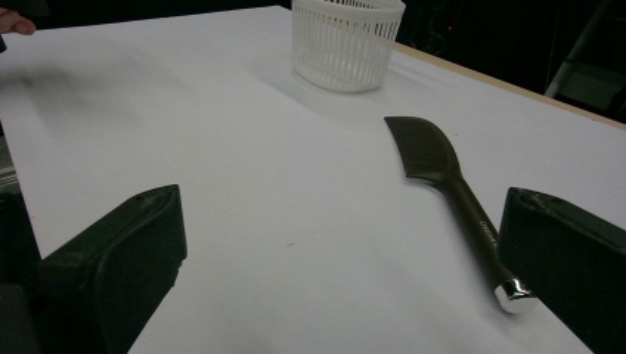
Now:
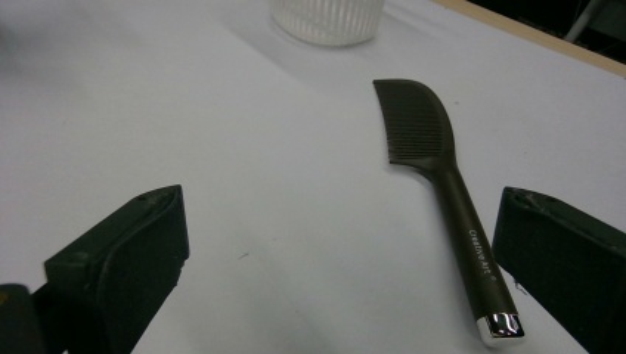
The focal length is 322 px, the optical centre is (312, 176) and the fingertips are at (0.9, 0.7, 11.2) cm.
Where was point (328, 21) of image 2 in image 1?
[343, 73]
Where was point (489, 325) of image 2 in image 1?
[505, 289]
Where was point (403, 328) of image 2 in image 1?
[431, 299]
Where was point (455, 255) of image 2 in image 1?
[469, 244]
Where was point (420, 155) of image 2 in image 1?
[430, 170]
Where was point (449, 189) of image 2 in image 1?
[459, 195]
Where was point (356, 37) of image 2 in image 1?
[367, 86]
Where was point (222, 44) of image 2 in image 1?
[253, 89]
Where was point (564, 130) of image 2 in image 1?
[549, 156]
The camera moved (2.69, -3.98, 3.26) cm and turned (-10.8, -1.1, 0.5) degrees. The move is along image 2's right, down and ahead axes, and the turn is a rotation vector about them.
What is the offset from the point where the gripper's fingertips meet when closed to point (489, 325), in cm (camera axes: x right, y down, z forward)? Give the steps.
Match in image 1: (505, 289)
Lens distortion: small
With the camera's turn undone = (505, 289) rotated by (10.8, 1.1, -0.5) degrees = (505, 224)
Parallax in y = 224 - 325 = -101 px
Pixels from centre = 224 - 176 = 48 px
Depth = (focal length * move down - pixels from centre * move ahead) / parallax = (322 * (-3.98) - 48 * 3.26) / (-101) = (-1281.56 - 156.48) / (-101) = -1438.04 / (-101) = 14.2 cm
Right of the camera = (x - centre x) * depth / focal length = (489 - 312) * 14.2 / 322 = 7.8 cm
Down from the camera = (y - centre y) * depth / focal length = (325 - 176) * 14.2 / 322 = 6.6 cm
Offset = (right, down, depth) - fingertips = (7.8, 6.6, 14.2) - (0.9, 0.7, 11.2) = (6.9, 5.9, 3.0) cm
Between the fingers? no
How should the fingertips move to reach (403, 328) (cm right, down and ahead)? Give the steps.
Match in image 1: (431, 299)
Lens distortion: small
With the camera's turn undone = (431, 299) rotated by (10.8, 1.1, -0.5) degrees = (433, 233)
Parallax in y = 233 - 328 = -95 px
Pixels from centre = 233 - 176 = 57 px
Depth = (focal length * move down - pixels from centre * move ahead) / parallax = (322 * (-3.98) - 57 * 3.26) / (-95) = (-1281.56 - 185.82) / (-95) = -1467.38 / (-95) = 15.4 cm
Right of the camera = (x - centre x) * depth / focal length = (403 - 312) * 15.4 / 322 = 4.4 cm
Down from the camera = (y - centre y) * depth / focal length = (328 - 176) * 15.4 / 322 = 7.3 cm
Offset = (right, down, depth) - fingertips = (4.4, 7.3, 15.4) - (0.9, 0.7, 11.2) = (3.5, 6.6, 4.2) cm
Between the fingers? no
